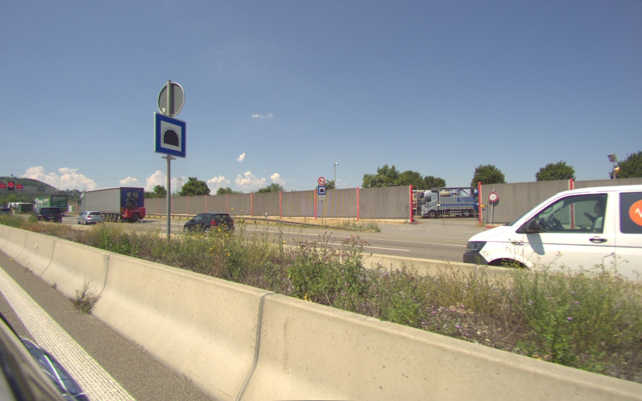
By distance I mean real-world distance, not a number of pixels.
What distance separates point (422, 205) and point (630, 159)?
43.1 meters

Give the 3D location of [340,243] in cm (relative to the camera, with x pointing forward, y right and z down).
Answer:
(1625, 121, 208)

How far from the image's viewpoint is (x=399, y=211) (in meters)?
31.8

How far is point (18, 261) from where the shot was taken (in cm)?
870

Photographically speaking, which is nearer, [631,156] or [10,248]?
[10,248]

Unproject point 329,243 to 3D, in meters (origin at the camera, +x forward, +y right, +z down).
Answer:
(16.33, 0.65, 2.08)

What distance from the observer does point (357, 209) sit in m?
35.1

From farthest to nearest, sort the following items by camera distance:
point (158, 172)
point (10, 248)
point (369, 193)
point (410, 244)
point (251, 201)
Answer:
point (251, 201)
point (369, 193)
point (410, 244)
point (10, 248)
point (158, 172)

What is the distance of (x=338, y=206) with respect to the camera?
3669cm

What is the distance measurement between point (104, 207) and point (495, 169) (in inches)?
2887

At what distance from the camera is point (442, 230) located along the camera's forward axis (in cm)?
2489

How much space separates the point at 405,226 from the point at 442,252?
52.6 ft

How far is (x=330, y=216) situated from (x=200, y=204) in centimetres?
2794

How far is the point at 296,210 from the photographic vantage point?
134 feet

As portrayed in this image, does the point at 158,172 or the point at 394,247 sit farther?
the point at 394,247

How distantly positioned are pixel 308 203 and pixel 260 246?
2519 cm

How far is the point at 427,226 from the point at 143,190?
31503 mm

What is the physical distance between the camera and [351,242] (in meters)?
17.1

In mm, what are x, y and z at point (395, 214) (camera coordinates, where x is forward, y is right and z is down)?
(32132, 7641, 1379)

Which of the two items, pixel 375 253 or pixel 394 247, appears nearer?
pixel 375 253

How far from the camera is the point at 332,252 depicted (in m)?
12.6

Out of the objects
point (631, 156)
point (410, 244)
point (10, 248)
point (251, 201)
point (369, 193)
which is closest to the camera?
point (10, 248)

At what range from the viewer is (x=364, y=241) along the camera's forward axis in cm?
1731
